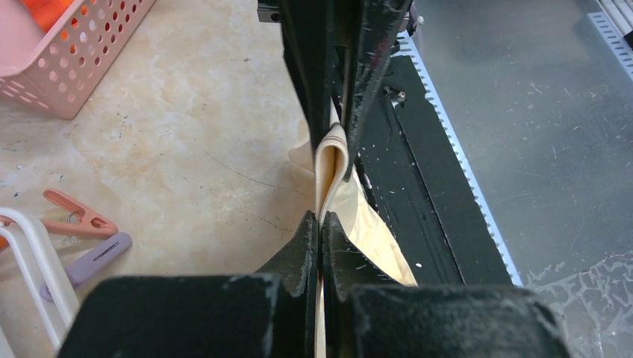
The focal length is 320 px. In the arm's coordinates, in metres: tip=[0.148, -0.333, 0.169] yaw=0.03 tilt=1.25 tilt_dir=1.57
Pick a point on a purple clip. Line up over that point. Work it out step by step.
Purple clip: at (101, 255)
Where the gripper would land: (301, 263)
Offset right in the picture ≈ -0.155 m
Offset up in the picture ≈ -0.002 m
Picture right, in the arm's axes = (cos(yaw), sin(yaw)) = (cos(0.03), sin(0.03)) = (1.000, 0.030)
Picture up, in the arm's axes = (-sin(yaw), cos(yaw)) = (-0.030, 1.000)
Move = offset right × picture right + offset up × picture up = -0.155 × (1.000, 0.030) + (-0.002) × (-0.030, 1.000) = (-0.155, -0.007) m
New position = tip + move = (0.148, -0.333) + (-0.155, -0.007) = (-0.007, -0.340) m
Distance to move = √((-0.155)² + (-0.007)²) = 0.155 m
Lined up before moving (within 0.02 m)? 0.155 ≥ 0.02, so no
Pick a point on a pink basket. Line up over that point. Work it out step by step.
Pink basket: at (56, 63)
Where the gripper would land: (301, 263)
Offset right in the picture ≈ -0.206 m
Offset up in the picture ≈ 0.142 m
Picture right, in the arm's axes = (cos(yaw), sin(yaw)) = (cos(0.03), sin(0.03)) = (1.000, 0.030)
Picture up, in the arm's axes = (-sin(yaw), cos(yaw)) = (-0.030, 1.000)
Move = offset right × picture right + offset up × picture up = -0.206 × (1.000, 0.030) + 0.142 × (-0.030, 1.000) = (-0.210, 0.136) m
New position = tip + move = (0.148, -0.333) + (-0.210, 0.136) = (-0.062, -0.197) m
Distance to move = √((-0.210)² + 0.136²) = 0.250 m
Lined up before moving (within 0.02 m)? 0.250 ≥ 0.02, so no
